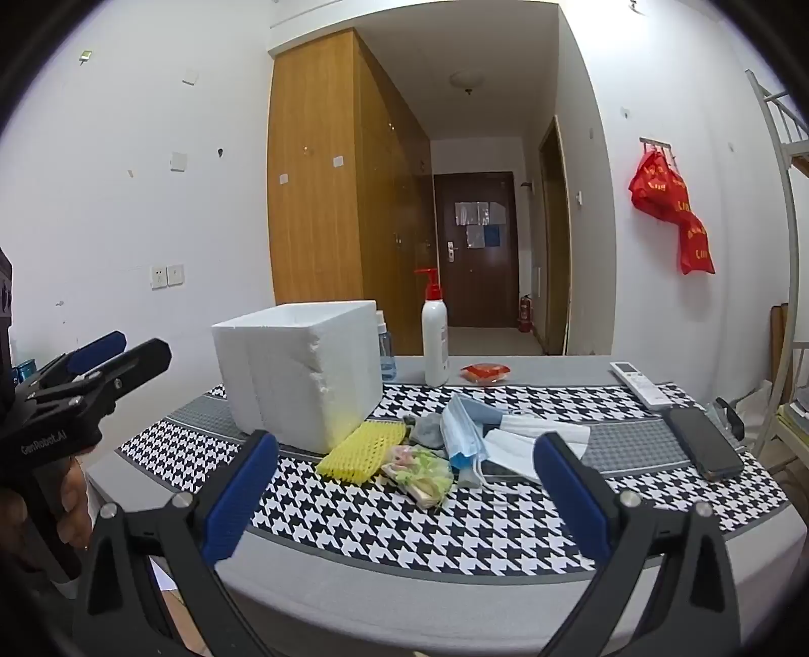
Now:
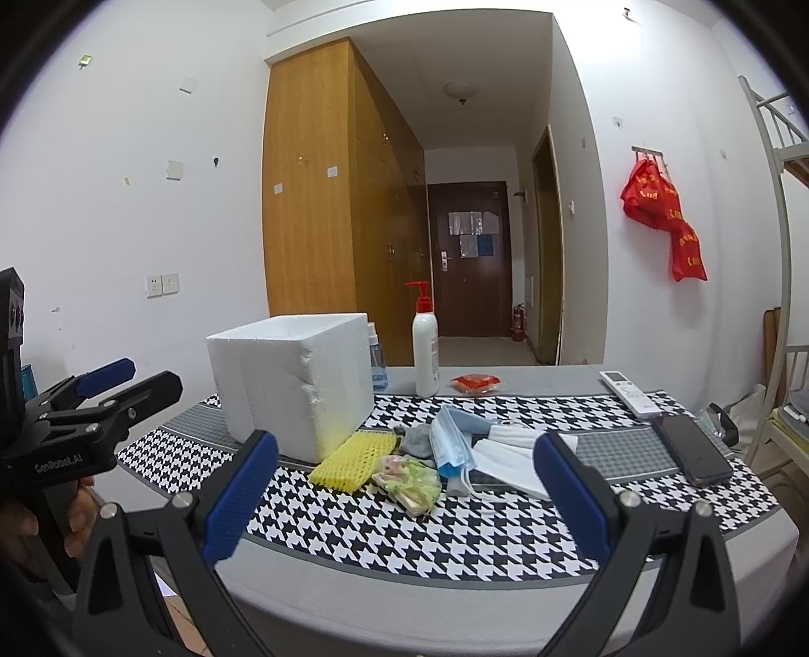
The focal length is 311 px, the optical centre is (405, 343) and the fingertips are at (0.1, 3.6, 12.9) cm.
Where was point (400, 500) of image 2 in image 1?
[411, 491]
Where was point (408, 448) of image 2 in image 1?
[419, 438]
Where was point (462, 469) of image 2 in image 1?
[474, 460]
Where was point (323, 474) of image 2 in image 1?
[331, 464]
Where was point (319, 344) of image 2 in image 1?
[327, 331]
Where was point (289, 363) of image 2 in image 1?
[296, 351]
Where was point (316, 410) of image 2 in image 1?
[325, 399]
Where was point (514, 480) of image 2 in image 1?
[527, 471]
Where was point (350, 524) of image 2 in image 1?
[359, 516]
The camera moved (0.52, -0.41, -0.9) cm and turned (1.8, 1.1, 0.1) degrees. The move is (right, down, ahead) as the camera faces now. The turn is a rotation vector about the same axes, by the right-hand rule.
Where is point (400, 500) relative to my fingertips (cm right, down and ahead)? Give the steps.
In image 1: (411, 491)
Lens distortion: small
Without the rotation = (411, 491) rotated by (-1.8, -1.1, -0.1) degrees = (405, 503)
Disparity in x = 405 - 400 = 5 px, too small to triangulate
Depth ≈ 27.6 cm
Right of the camera ≈ -0.4 cm
Down from the camera ≈ 15.2 cm
Offset = (right, down, depth) - fingertips = (-0.4, 15.2, 27.6) - (0.1, 3.6, 12.9) = (-0.5, 11.6, 14.7) cm
Between the fingers? no
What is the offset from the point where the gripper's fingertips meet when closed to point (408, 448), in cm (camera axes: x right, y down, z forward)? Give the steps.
In image 1: (419, 438)
Lens distortion: small
Without the rotation = (419, 438) rotated by (-1.8, -1.1, -0.1) degrees = (413, 449)
Disparity in x = 413 - 408 = 5 px, too small to triangulate
Depth ≈ 35.4 cm
Right of the camera ≈ 0.4 cm
Down from the camera ≈ 12.4 cm
Offset = (right, down, depth) - fingertips = (0.4, 12.4, 35.4) - (0.1, 3.6, 12.9) = (0.3, 8.8, 22.5) cm
Between the fingers? no
